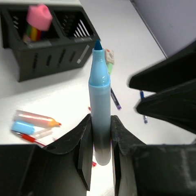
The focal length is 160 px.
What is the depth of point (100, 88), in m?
0.105
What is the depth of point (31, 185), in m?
0.030
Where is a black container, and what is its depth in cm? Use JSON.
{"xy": [47, 49], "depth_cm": 32.0}
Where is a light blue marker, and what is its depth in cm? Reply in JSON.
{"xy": [100, 93], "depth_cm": 10.7}
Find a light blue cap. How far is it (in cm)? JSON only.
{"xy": [22, 127], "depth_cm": 34.2}
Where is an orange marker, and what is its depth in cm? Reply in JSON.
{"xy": [38, 119], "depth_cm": 36.9}
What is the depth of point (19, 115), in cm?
35.6
